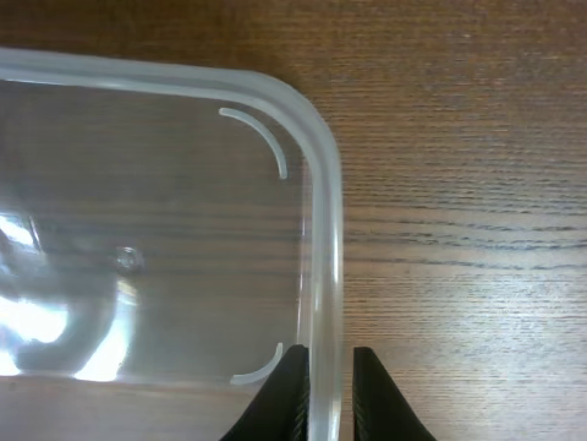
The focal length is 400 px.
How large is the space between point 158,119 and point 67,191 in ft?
0.189

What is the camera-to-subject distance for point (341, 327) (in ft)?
0.669

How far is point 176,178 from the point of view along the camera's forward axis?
0.182m

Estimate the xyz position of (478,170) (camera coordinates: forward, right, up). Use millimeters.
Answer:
(166, 81, 22)

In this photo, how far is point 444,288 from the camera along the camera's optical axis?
0.622 feet

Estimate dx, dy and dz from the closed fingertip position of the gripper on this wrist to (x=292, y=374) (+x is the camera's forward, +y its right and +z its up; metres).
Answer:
(-0.018, -0.008, 0.005)

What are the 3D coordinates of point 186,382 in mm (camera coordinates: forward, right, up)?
(229, -60, -91)

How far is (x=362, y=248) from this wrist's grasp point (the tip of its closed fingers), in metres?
0.097

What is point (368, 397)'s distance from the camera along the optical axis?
2.66 inches

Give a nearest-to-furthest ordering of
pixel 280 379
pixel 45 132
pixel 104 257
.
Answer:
pixel 280 379
pixel 45 132
pixel 104 257

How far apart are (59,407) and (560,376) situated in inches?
11.31

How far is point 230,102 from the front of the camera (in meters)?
0.166

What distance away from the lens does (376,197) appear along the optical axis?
176mm

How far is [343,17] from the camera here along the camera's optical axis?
0.492ft

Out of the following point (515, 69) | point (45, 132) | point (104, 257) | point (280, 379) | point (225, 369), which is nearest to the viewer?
point (280, 379)

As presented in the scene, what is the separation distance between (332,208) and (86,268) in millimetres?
126

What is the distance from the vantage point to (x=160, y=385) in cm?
23.1

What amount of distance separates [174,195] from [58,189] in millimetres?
54

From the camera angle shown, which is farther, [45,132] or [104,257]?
[104,257]

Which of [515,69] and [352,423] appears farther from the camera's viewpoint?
[352,423]

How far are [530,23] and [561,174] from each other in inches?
2.54

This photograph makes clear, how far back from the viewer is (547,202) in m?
0.168

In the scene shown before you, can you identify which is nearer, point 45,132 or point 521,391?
point 45,132

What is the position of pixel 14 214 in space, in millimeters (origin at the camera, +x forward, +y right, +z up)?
(198, -131, 3)

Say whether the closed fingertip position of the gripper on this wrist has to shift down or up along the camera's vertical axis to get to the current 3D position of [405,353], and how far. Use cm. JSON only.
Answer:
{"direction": "down", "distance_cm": 3.6}

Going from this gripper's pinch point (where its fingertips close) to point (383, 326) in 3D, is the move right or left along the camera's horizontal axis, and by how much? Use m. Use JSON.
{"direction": "right", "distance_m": 0.039}

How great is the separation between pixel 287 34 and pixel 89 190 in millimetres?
113
